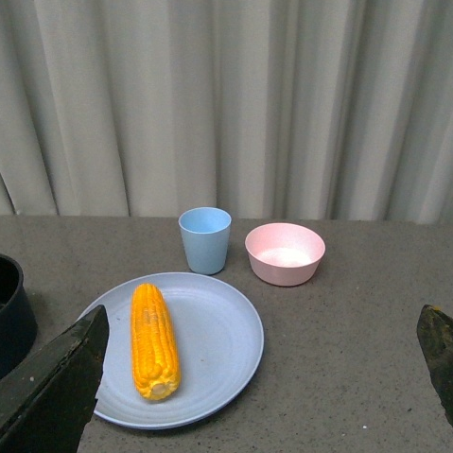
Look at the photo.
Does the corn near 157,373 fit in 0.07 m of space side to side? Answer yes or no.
yes
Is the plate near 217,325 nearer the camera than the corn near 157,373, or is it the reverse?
corn
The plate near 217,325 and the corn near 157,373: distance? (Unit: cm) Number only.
12.6
